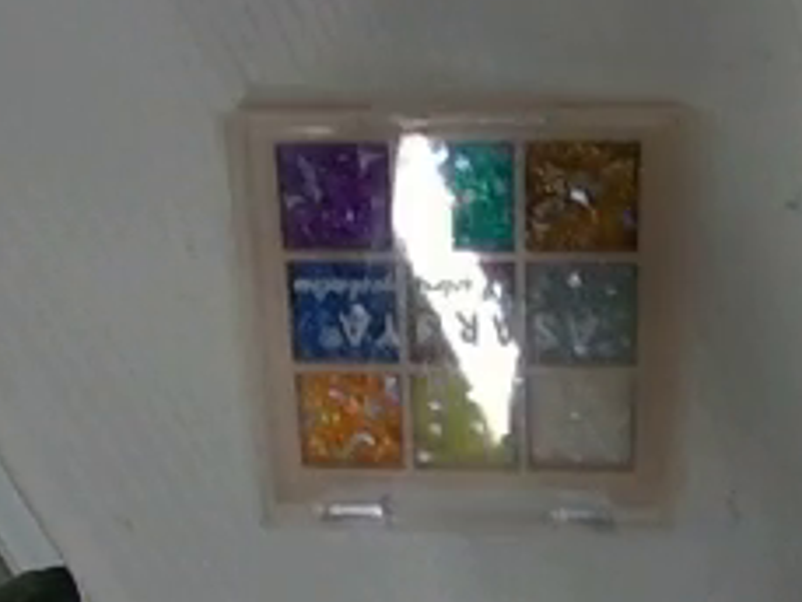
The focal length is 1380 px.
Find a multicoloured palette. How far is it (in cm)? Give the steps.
Pixel: (464, 316)
Edges: (258, 310), (665, 314)
Apparent span = √((665 - 258)² + (314 - 310)²) = 407 px
Actual span ≈ 6.6 cm
Distance from the camera = focal length · actual span / apparent span = 1380 · 6.6 / 407 = 22.4 cm
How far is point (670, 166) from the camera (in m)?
0.210
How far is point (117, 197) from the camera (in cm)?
22.0
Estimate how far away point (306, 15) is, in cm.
20.6
